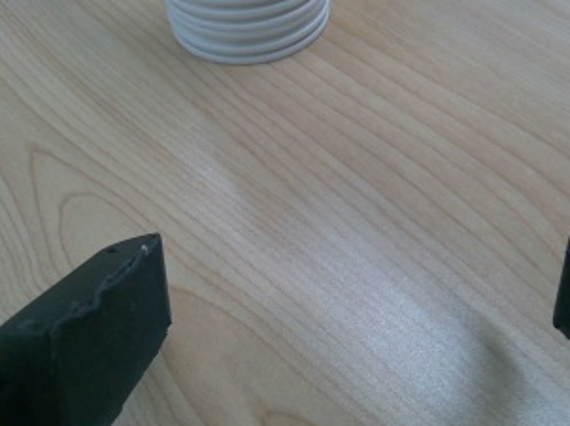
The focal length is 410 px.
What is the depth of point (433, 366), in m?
0.111
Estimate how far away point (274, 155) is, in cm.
14.8
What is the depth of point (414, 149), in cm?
14.9
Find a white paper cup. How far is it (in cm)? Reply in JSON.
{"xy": [231, 31], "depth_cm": 16.2}
